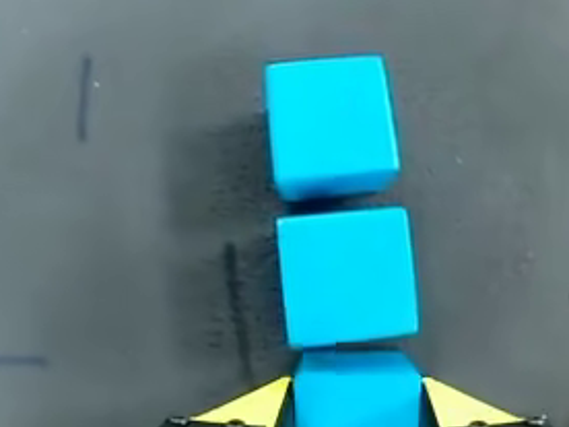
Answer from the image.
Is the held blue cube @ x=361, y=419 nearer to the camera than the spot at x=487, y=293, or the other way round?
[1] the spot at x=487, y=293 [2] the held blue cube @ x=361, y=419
2
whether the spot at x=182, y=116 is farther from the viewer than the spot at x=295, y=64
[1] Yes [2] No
1
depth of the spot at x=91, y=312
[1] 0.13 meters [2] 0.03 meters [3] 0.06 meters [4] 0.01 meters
1
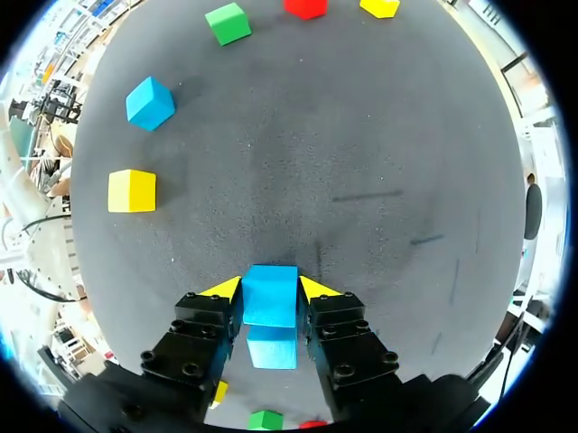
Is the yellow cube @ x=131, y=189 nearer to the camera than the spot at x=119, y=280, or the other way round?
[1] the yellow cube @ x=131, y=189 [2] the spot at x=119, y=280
1
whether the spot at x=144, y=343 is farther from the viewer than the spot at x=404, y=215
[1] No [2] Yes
2
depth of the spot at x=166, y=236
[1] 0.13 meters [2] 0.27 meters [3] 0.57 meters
1
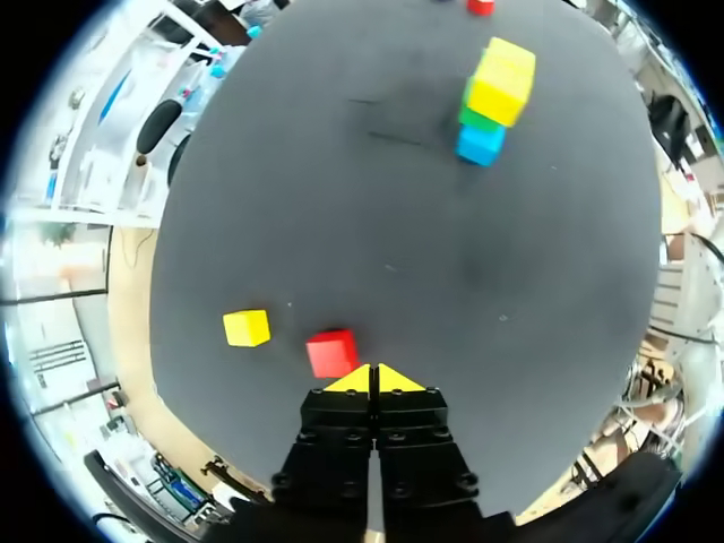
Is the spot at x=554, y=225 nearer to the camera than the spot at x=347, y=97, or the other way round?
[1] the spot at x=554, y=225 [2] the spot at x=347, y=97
1
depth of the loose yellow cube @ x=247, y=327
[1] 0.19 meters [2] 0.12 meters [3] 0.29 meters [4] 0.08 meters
1
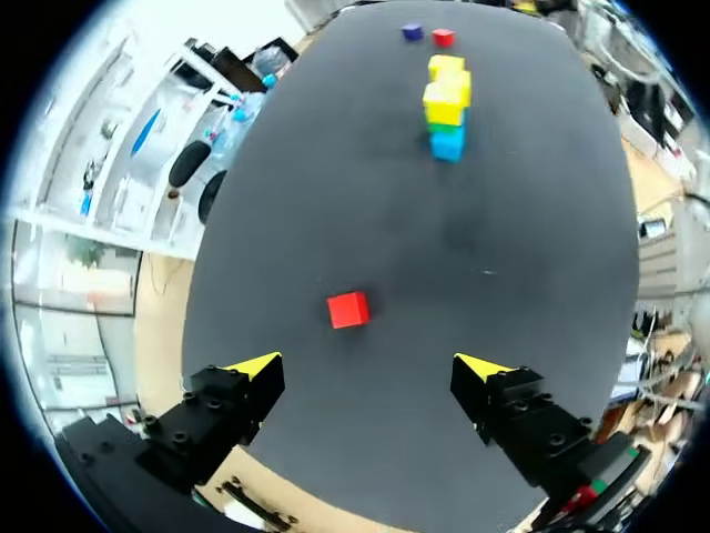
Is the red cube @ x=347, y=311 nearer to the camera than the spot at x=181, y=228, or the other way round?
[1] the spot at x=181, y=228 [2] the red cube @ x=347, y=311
2
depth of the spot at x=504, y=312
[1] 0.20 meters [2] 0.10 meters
1
